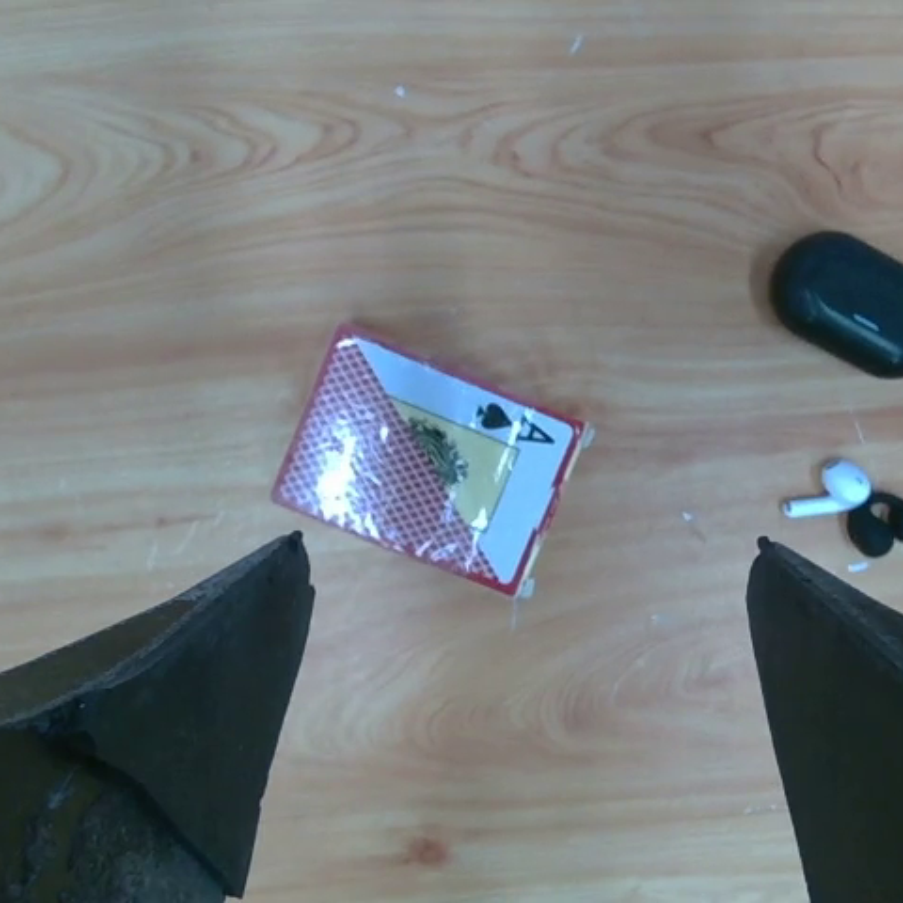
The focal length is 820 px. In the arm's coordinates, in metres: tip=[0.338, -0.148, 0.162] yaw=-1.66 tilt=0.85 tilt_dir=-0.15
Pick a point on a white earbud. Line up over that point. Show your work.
White earbud: pixel (845, 478)
Where the gripper would land: (501, 492)
Offset right in the picture ~ 0.127 m
Offset up in the picture ~ 0.005 m
Picture right, in the arm's axes = (cos(yaw), sin(yaw)) = (cos(-1.66), sin(-1.66)) = (-0.089, -0.996)
Picture up, in the arm's axes = (-sin(yaw), cos(yaw)) = (0.996, -0.089)
Move = offset right * picture right + offset up * picture up = 0.127 * (-0.089, -0.996) + 0.005 * (0.996, -0.089) = (-0.006, -0.127) m
Target = tip + move = (0.338, -0.148) + (-0.006, -0.127) = (0.332, -0.275) m
Length of the move = sqrt((-0.006)**2 + (-0.127)**2) = 0.127 m
Lined up before the move (within 0.02 m)? 0.127 >= 0.02, so no
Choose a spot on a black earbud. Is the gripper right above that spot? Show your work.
Black earbud: pixel (883, 522)
Where the gripper would land: (501, 492)
Offset right in the picture ~ 0.142 m
Offset up in the picture ~ -0.010 m
Picture right, in the arm's axes = (cos(yaw), sin(yaw)) = (cos(-1.66), sin(-1.66)) = (-0.089, -0.996)
Picture up, in the arm's axes = (-sin(yaw), cos(yaw)) = (0.996, -0.089)
Move = offset right * picture right + offset up * picture up = 0.142 * (-0.089, -0.996) + (-0.010) * (0.996, -0.089) = (-0.023, -0.141) m
Target = tip + move = (0.338, -0.148) + (-0.023, -0.141) = (0.315, -0.289) m
Length of the move = sqrt((-0.023)**2 + (-0.141)**2) = 0.143 m
Lined up (within 0.02 m)? 0.143 >= 0.02, so no
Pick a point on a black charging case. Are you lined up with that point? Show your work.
Black charging case: pixel (856, 301)
Where the gripper would land: (501, 492)
Offset right in the picture ~ 0.122 m
Offset up in the picture ~ 0.067 m
Picture right, in the arm's axes = (cos(yaw), sin(yaw)) = (cos(-1.66), sin(-1.66)) = (-0.089, -0.996)
Picture up, in the arm's axes = (-sin(yaw), cos(yaw)) = (0.996, -0.089)
Move = offset right * picture right + offset up * picture up = 0.122 * (-0.089, -0.996) + 0.067 * (0.996, -0.089) = (0.056, -0.127) m
Target = tip + move = (0.338, -0.148) + (0.056, -0.127) = (0.394, -0.275) m
Length of the move = sqrt(0.056**2 + (-0.127)**2) = 0.139 m
Lined up (within 0.02 m)? 0.139 >= 0.02, so no
